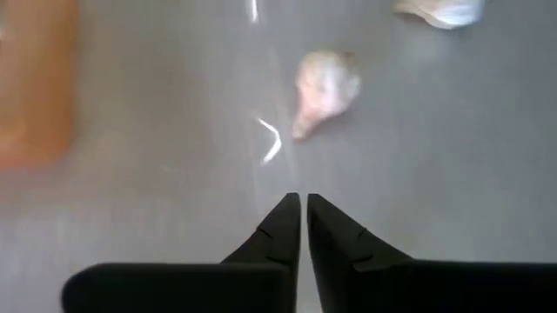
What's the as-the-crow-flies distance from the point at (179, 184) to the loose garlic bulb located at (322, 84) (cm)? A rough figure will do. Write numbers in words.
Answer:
Twelve centimetres.
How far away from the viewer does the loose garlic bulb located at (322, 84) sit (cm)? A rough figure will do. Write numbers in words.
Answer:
Eighteen centimetres.
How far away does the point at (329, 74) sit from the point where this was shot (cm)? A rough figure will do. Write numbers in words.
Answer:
Eighteen centimetres.
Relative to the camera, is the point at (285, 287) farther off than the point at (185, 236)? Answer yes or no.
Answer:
No.
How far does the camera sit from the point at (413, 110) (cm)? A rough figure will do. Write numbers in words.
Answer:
Twenty-two centimetres.
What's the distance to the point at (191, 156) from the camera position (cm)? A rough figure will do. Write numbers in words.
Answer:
Twenty centimetres.
